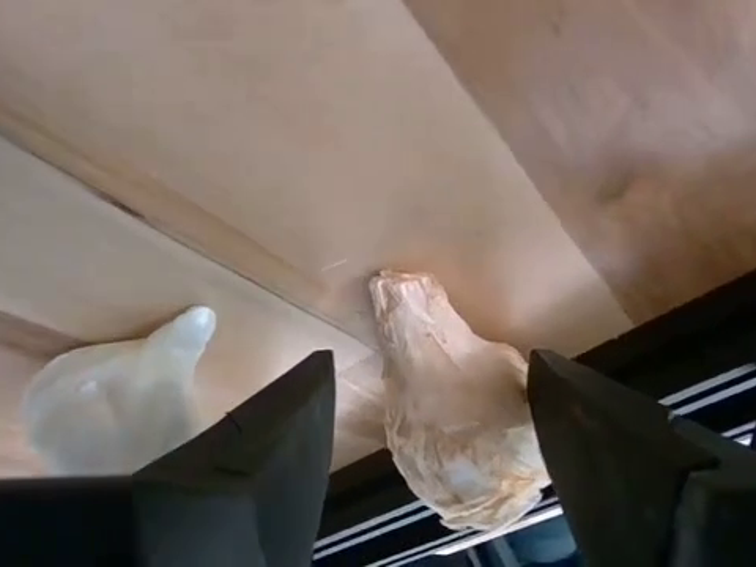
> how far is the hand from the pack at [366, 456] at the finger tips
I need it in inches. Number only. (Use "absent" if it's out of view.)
absent
